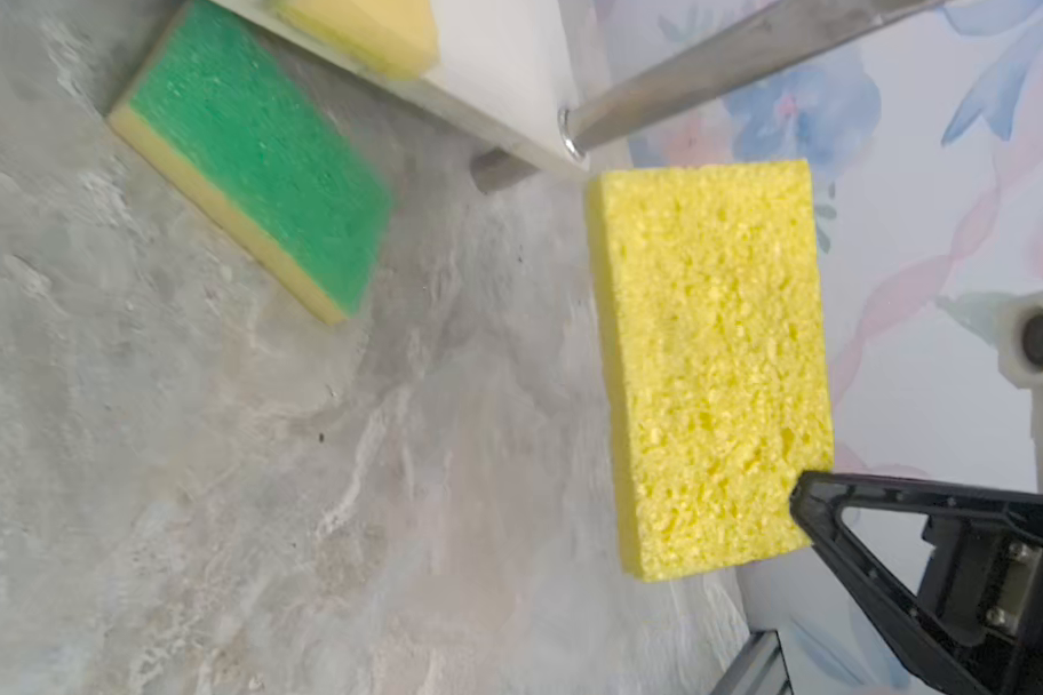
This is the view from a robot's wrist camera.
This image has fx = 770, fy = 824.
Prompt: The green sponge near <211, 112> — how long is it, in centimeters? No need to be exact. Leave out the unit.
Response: 12

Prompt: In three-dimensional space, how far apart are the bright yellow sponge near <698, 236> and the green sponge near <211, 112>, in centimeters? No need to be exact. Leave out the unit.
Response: 18

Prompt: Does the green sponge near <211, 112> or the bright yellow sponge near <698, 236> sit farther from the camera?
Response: green sponge

